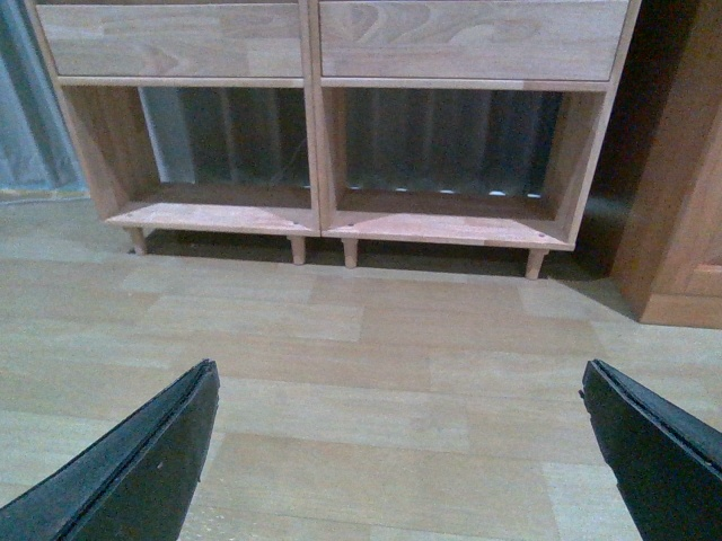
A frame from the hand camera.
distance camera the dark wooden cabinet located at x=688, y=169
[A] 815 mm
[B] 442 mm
[A] 815 mm
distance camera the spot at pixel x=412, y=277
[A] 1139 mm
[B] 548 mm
[A] 1139 mm
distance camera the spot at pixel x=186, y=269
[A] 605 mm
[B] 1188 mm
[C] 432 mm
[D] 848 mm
[B] 1188 mm
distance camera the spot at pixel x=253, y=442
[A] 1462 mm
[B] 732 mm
[B] 732 mm
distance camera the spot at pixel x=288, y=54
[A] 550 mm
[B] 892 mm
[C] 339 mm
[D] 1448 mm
[B] 892 mm
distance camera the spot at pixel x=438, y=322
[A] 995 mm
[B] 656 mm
[A] 995 mm
